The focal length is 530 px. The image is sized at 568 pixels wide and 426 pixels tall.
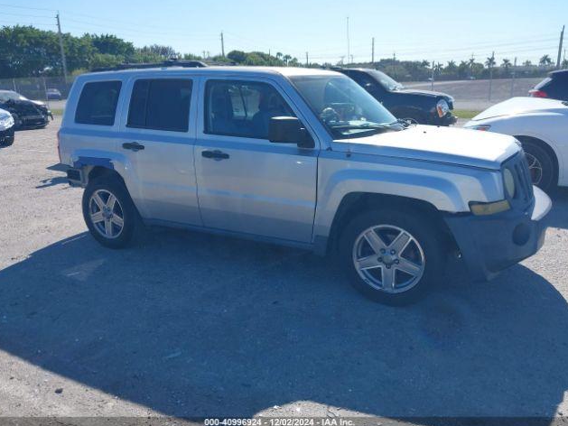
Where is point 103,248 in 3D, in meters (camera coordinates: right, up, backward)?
(-2.07, -0.41, -6.03)

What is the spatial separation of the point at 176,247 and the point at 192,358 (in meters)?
2.41

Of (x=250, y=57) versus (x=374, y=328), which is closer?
(x=374, y=328)

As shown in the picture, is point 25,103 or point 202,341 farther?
point 25,103

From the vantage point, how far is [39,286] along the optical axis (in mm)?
5038

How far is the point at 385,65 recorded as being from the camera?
5578cm

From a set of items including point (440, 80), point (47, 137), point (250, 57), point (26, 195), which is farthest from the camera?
point (440, 80)

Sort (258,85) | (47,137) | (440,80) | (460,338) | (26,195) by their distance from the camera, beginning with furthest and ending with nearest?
(440,80) > (47,137) > (26,195) > (258,85) > (460,338)

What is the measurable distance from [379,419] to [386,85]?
418 inches

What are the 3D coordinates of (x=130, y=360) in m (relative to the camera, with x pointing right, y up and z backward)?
(-1.08, -1.04, -3.72)

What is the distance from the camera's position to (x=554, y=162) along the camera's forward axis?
7.08 metres

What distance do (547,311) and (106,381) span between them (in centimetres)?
341

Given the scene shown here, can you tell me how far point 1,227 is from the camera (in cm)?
689

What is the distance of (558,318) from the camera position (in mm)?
4148

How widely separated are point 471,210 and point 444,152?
49cm

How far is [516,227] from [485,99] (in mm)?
27339

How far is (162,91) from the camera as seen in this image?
5.37 m

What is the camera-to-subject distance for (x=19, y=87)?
4159 centimetres

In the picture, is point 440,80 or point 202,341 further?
point 440,80

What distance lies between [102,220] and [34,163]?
22.3 ft

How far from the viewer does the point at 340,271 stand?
17.0ft

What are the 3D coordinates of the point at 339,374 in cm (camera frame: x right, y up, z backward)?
(37, -107, -350)

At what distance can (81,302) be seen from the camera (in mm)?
4649
